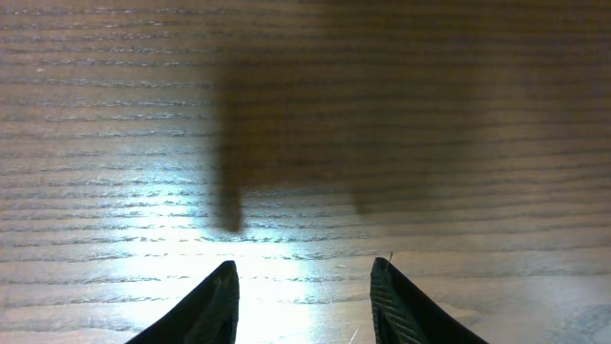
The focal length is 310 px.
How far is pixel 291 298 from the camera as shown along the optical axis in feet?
0.396

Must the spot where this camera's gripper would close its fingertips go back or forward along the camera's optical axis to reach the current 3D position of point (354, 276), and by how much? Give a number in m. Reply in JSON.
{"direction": "forward", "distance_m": 0.027}

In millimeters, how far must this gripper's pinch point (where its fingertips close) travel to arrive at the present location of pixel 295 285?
26

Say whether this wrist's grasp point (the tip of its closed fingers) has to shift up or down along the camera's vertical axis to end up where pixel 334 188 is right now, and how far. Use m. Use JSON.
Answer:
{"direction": "up", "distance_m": 0.028}

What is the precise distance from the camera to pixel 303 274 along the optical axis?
0.119 m

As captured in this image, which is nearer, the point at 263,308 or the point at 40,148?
the point at 40,148

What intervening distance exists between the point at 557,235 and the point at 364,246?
84 mm

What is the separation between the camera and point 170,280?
4.43 inches

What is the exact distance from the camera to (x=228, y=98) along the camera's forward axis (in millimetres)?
99

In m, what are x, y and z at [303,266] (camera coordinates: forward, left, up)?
(0.118, 0.000, -0.036)

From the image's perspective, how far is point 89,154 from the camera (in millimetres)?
98

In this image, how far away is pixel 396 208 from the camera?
117 mm

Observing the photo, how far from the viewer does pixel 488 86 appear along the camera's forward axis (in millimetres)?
109

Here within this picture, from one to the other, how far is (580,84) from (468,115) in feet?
0.147

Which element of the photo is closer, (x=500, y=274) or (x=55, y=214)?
(x=55, y=214)

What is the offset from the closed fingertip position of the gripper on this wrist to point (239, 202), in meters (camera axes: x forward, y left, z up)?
(0.014, 0.022, 0.024)

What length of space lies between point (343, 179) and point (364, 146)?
1.4 centimetres

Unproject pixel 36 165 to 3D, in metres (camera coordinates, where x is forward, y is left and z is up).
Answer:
(0.097, 0.084, 0.002)

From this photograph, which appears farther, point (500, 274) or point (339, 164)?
point (500, 274)

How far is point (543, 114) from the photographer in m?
0.114

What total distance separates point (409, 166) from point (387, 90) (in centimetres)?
2.9

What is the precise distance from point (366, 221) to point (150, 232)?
0.254 ft

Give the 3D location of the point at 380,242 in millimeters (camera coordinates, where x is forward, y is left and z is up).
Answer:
(119, -30, -28)

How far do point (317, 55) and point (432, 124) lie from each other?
1.88 inches

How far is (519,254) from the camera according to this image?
129 mm
